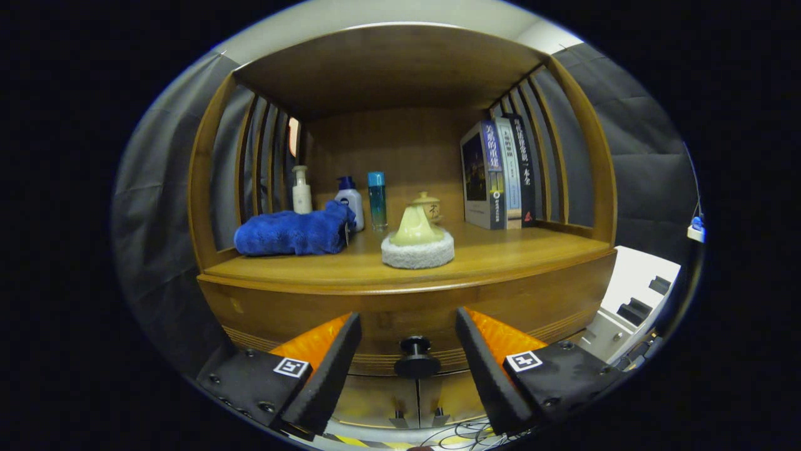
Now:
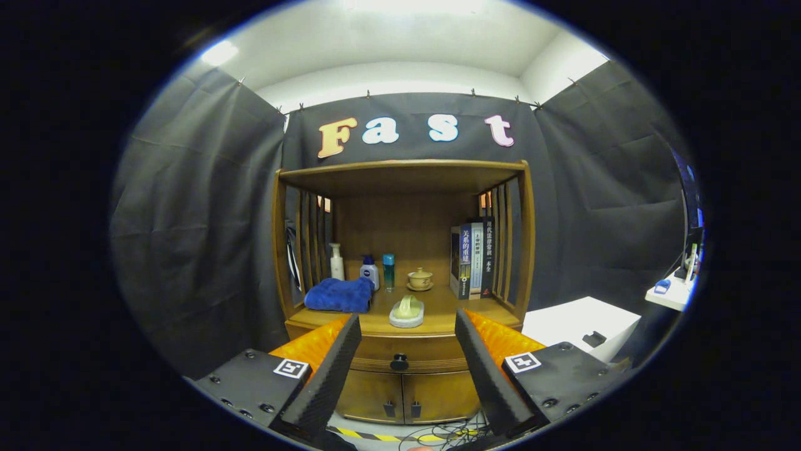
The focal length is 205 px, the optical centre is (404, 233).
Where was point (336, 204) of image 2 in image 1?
[306, 127]
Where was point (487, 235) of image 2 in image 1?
[517, 134]
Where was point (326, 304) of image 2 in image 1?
[266, 237]
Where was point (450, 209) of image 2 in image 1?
[456, 120]
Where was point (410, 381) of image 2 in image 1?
[435, 384]
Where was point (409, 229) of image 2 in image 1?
[403, 145]
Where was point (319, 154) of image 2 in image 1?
hidden
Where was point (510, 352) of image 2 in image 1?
on the gripper
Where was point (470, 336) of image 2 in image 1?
on the gripper
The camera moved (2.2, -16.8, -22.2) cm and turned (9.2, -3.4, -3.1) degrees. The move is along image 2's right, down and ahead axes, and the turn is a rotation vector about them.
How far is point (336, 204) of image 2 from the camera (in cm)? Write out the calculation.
Same point in image 1: (306, 127)
Lens distortion: too large to triangulate
Depth by eye ≈ 77.8 cm
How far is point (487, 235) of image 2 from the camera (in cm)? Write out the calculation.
Same point in image 1: (517, 134)
Lens distortion: too large to triangulate
Depth by eye ≈ 56.1 cm
